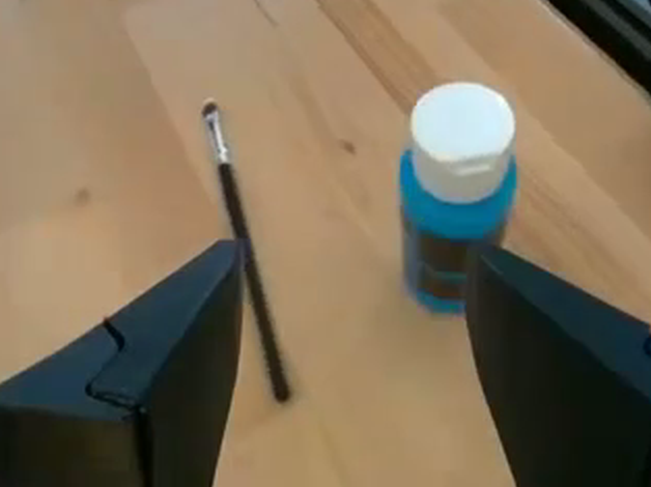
The blue paint bottle is roughly 0.031 m across.
The real width of the white cap is roughly 0.024 m.
In camera coordinates, the white cap has a depth of 0.175 m.
The depth at the blue paint bottle is 0.171 m.
